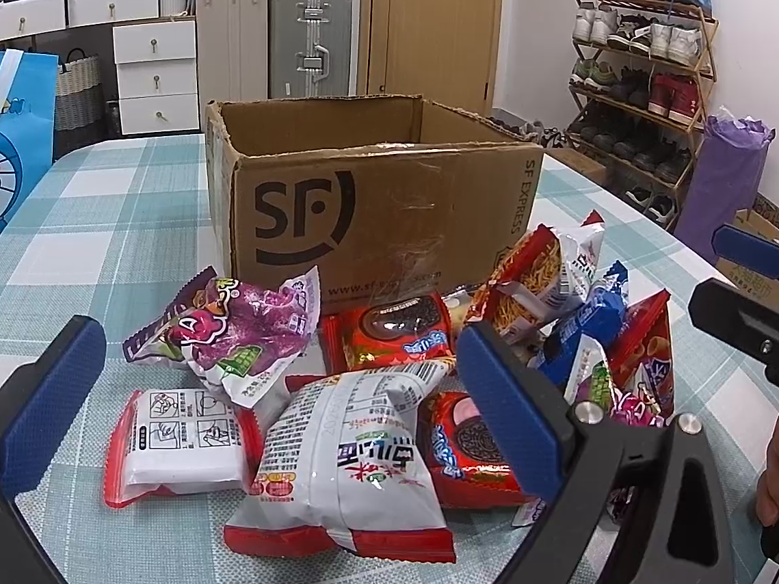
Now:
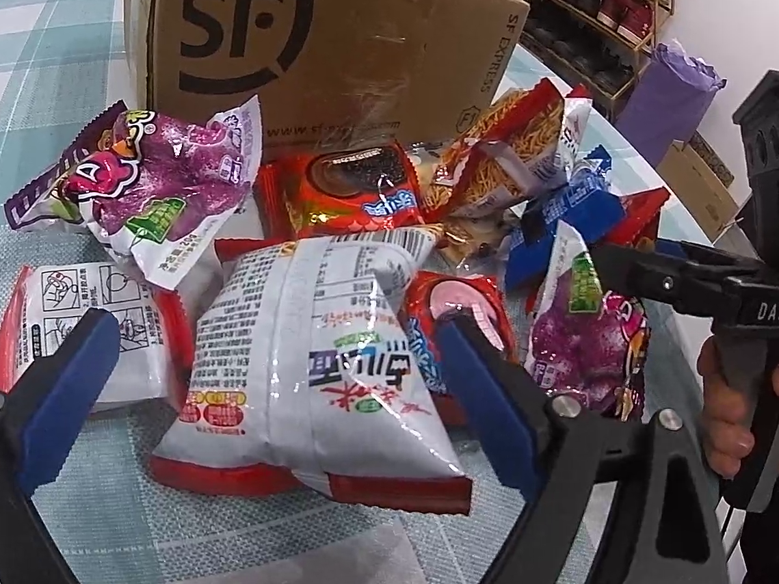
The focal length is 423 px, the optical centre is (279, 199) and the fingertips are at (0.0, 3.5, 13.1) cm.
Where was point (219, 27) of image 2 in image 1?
[283, 215]
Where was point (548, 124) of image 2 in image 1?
[550, 261]
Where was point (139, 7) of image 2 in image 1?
[221, 191]
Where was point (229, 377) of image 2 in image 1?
[285, 463]
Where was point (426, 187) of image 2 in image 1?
[460, 325]
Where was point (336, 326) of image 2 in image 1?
[358, 428]
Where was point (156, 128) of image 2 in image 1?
[240, 293]
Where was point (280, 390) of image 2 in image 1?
[318, 470]
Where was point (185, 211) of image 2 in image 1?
[262, 355]
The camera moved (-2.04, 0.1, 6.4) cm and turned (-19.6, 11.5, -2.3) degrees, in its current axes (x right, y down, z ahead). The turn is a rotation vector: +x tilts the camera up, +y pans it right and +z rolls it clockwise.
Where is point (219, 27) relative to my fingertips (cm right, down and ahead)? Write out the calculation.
Same point in image 1: (283, 215)
Lens distortion: too large to triangulate
Depth ≈ 18.9 cm
Right of the camera ≈ -2.9 cm
Down from the camera ≈ -8.2 cm
From the fingertips = (right, down, depth) - fingertips = (-2.9, -8.2, 18.9) - (0.0, 3.5, 13.1) = (-2.9, -11.7, 5.8) cm
Is that point where the fingertips would close? no
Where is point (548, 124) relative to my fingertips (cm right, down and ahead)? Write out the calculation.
Same point in image 1: (550, 261)
Lens distortion: large, but it has little effect on this depth
With the camera's turn undone = (550, 261) rotated by (19.6, -11.5, 2.3) degrees = (444, 124)
Shift in x = 444 - 548 = -104 px
Pixels from centre = 444 - 279 = 165 px
Depth = (focal length × move right - pixels from centre × move ahead) / shift = (423 × (-2.04) - 165 × 6.4) / (-104) = (-862.92 - 1056) / (-104) = -1918.92 / (-104) = 18.5 cm
Right of the camera ≈ 14.0 cm
Down from the camera ≈ -3.9 cm
From the fingertips = (right, down, depth) - fingertips = (14.0, -3.9, 18.5) - (0.0, 3.5, 13.1) = (14.0, -7.4, 5.4) cm
Is that point where the fingertips would close? no
